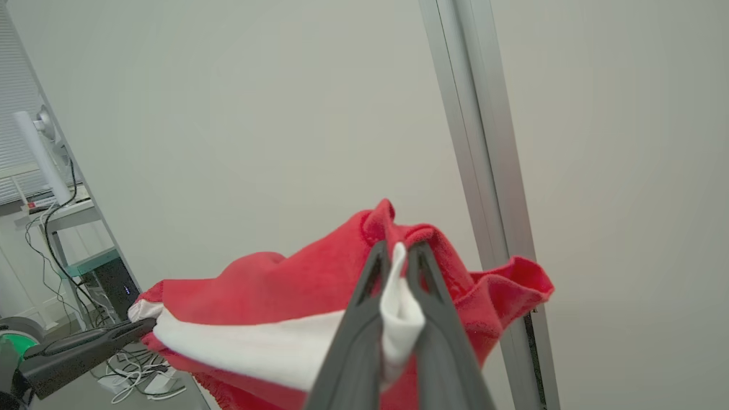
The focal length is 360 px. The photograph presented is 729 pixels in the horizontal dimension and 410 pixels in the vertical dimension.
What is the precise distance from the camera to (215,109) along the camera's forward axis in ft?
2.085

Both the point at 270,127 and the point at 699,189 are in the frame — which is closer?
the point at 699,189

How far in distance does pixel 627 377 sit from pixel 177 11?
84.6 centimetres

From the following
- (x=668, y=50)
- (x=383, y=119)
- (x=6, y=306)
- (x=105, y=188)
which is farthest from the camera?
(x=6, y=306)

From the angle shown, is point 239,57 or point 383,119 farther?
point 239,57

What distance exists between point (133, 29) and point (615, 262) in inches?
33.69

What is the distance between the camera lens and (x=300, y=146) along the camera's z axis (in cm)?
56.4

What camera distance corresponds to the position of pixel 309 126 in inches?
21.30

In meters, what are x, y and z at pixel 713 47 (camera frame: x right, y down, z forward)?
(0.296, -0.135, 0.272)

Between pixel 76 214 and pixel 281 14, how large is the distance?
1.272 metres

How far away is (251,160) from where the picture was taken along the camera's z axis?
0.631 metres

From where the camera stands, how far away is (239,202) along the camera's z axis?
685 mm

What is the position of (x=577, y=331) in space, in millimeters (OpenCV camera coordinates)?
(261, 156, 410)

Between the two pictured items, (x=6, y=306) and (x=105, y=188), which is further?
(x=6, y=306)

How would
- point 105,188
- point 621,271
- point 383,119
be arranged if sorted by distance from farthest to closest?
point 105,188
point 383,119
point 621,271

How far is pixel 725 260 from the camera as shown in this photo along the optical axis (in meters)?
0.306

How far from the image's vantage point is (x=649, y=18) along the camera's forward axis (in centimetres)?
29.2

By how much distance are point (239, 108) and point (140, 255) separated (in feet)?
1.877

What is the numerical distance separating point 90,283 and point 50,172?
0.652m

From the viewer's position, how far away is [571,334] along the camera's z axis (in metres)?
0.416

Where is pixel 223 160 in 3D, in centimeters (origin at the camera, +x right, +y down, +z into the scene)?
(-25.5, -8.1, 66.7)

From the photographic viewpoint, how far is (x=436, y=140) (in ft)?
1.442

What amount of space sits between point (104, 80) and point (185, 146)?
0.865 feet
